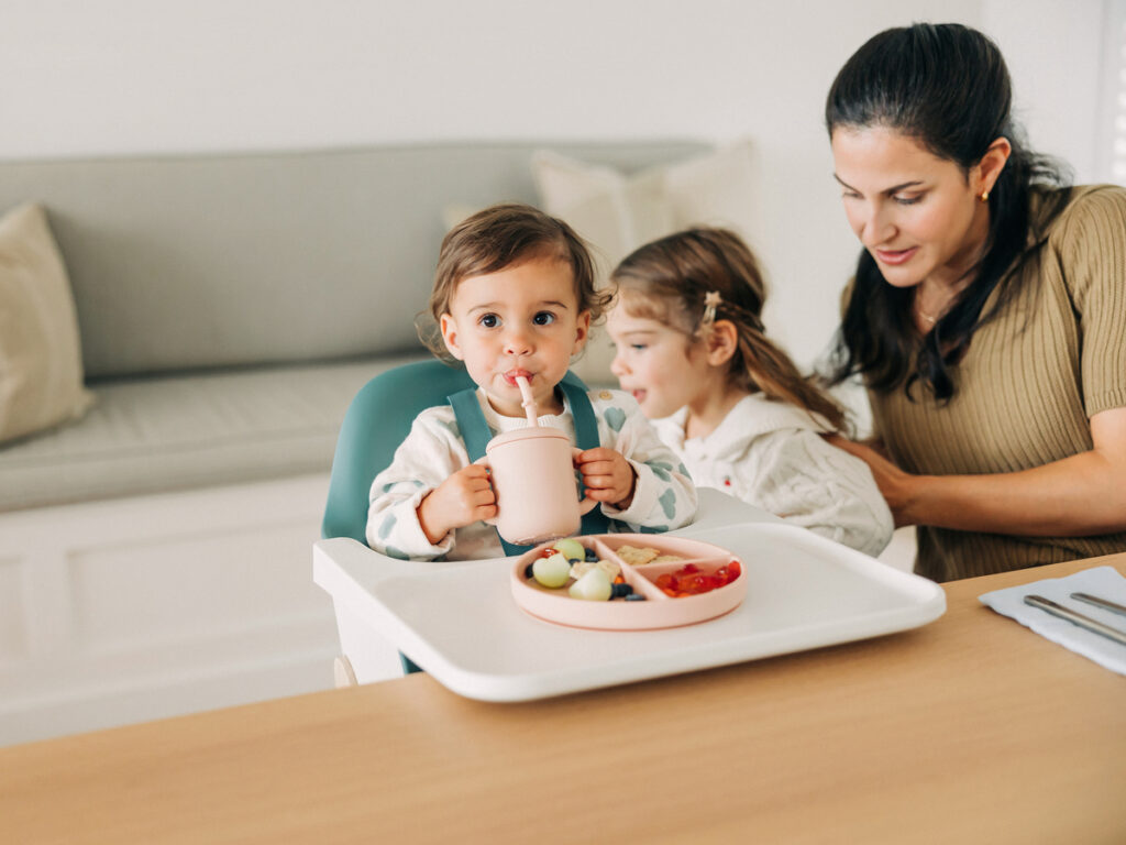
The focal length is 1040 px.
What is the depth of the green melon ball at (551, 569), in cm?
76.4
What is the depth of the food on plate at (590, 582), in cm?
72.7
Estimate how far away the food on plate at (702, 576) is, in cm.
76.4
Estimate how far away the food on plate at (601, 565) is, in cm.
76.9
